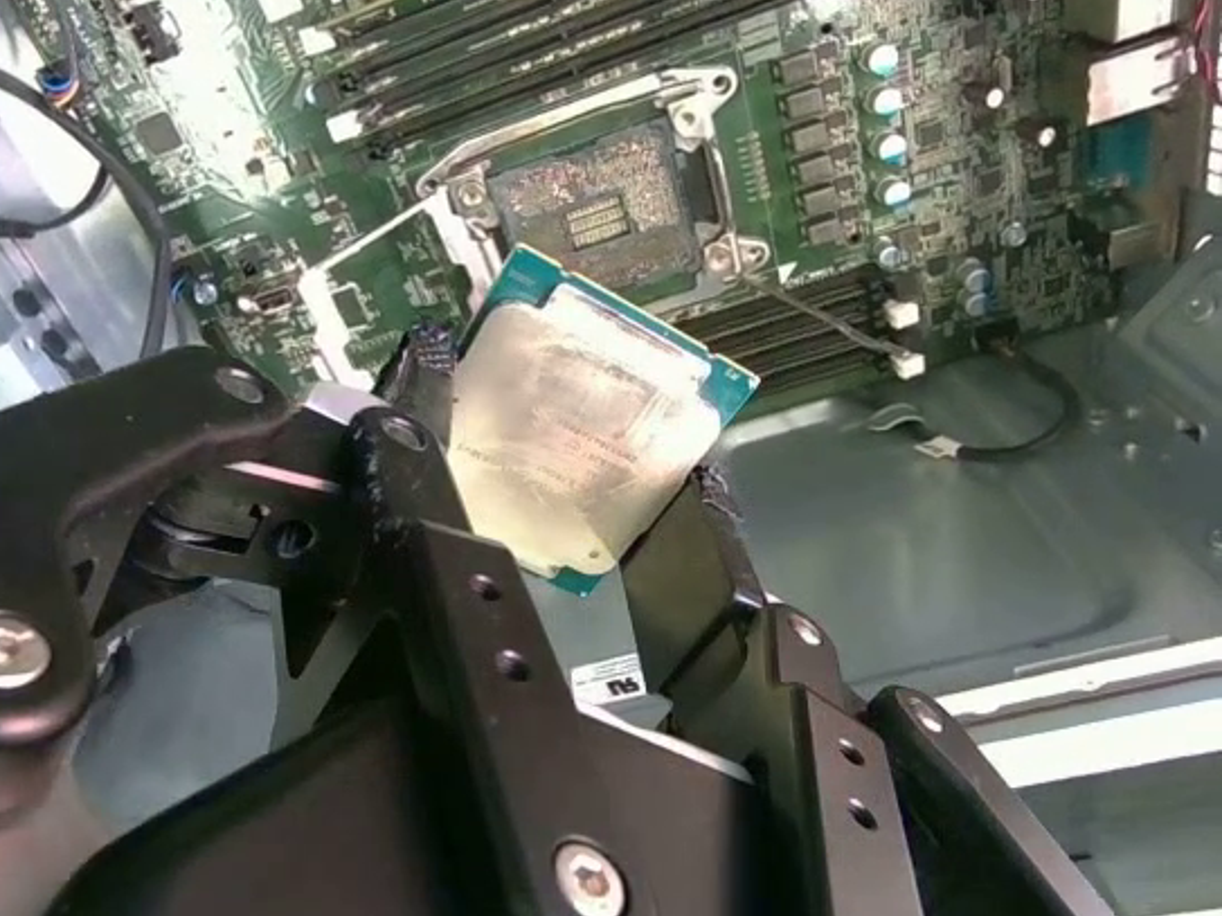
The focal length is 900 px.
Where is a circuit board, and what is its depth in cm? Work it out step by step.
Position in the image: (705, 131)
Endpoints: (147, 178), (1160, 178)
Size in the image = 1160 - 147 = 1013 px
Real size ~ 31.2 cm
Distance = focal length * real size / size in the image = 900 * 31.2 / 1013 = 27.7 cm
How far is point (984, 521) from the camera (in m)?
0.262
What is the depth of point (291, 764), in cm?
6.8
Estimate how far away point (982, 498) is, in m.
0.269
